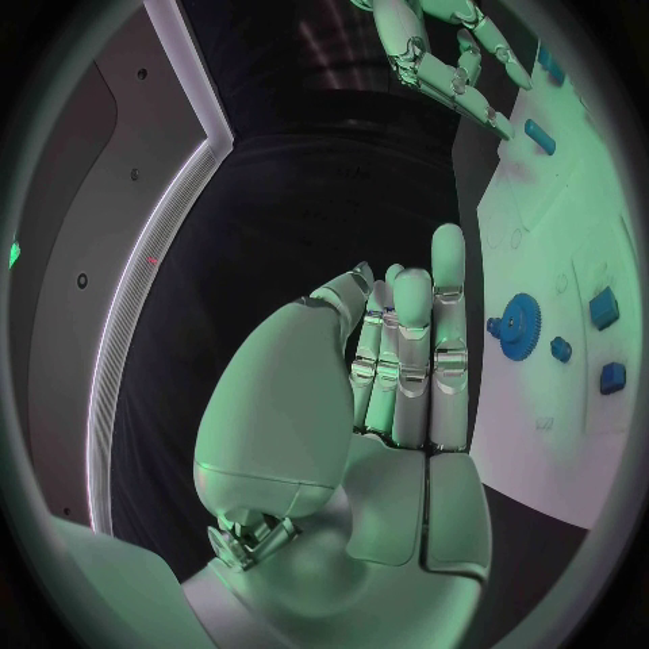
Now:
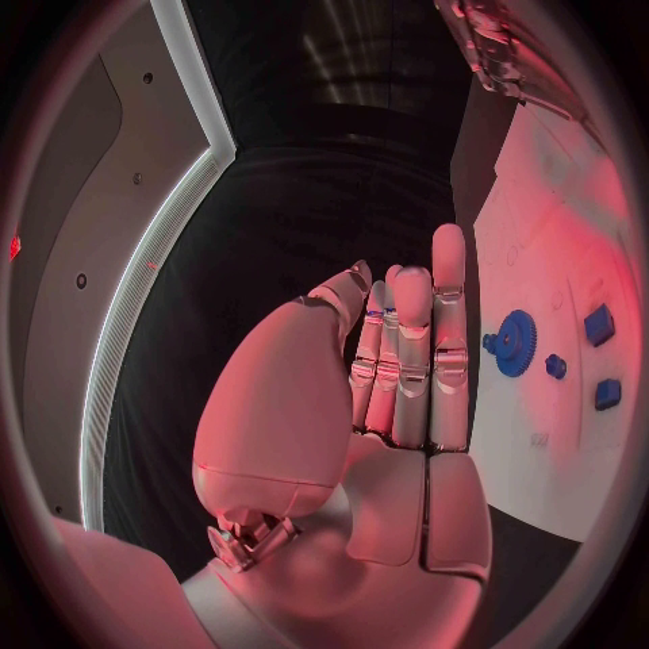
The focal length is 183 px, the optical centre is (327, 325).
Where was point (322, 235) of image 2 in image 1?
[323, 222]
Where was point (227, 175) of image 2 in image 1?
[226, 165]
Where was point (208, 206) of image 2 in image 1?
[207, 197]
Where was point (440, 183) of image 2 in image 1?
[441, 167]
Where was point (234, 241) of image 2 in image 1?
[234, 231]
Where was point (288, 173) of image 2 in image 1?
[287, 161]
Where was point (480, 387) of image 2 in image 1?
[484, 372]
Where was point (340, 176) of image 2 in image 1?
[340, 162]
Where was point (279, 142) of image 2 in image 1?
[277, 130]
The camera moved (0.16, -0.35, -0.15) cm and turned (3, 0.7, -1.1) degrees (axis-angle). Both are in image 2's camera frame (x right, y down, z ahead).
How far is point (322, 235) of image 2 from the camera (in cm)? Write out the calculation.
Same point in image 1: (323, 222)
Lens distortion: too large to triangulate
Depth ≈ 78.0 cm
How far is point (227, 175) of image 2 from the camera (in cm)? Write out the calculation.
Same point in image 1: (226, 165)
Lens distortion: too large to triangulate
Depth ≈ 126.5 cm
